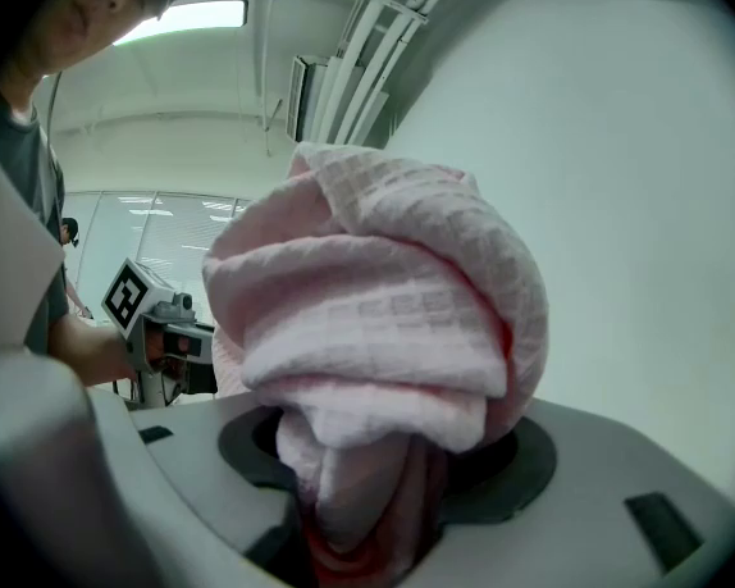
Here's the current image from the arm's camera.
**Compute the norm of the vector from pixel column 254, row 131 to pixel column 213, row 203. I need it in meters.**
Approx. 1.091 m.

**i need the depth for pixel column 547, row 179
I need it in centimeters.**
Approx. 31.4 cm.

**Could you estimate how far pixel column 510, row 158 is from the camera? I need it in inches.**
Approx. 15.9 in.

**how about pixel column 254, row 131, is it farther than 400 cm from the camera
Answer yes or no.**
No.

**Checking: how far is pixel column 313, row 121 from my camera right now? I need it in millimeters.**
Approx. 1396 mm.

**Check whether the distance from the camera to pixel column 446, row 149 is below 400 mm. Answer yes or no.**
No.

